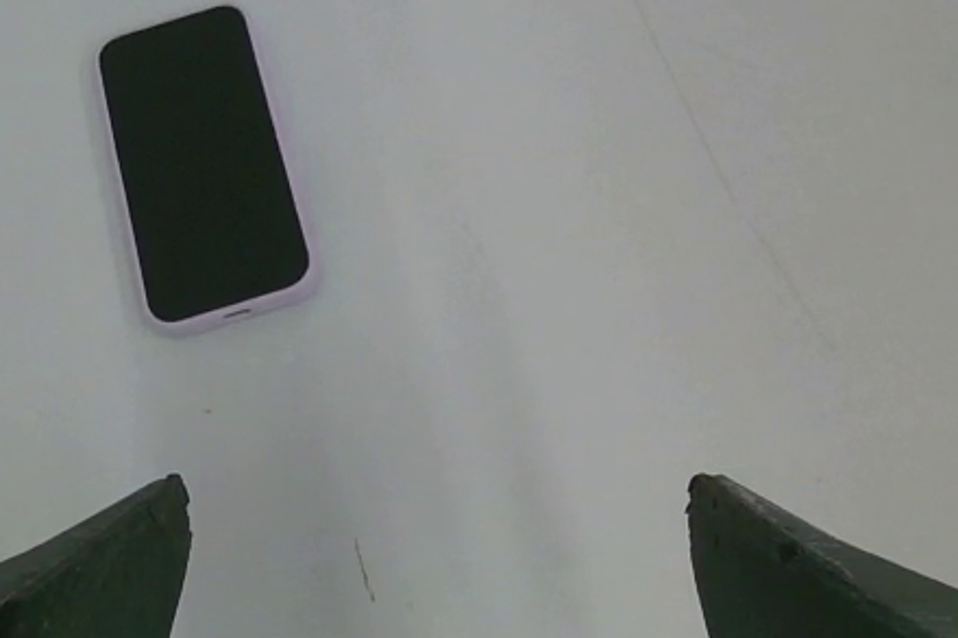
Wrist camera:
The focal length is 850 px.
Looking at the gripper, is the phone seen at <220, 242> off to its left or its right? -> left
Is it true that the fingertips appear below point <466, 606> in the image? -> no
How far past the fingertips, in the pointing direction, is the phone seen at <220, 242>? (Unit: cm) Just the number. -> 20.0
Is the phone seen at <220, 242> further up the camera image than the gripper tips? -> yes
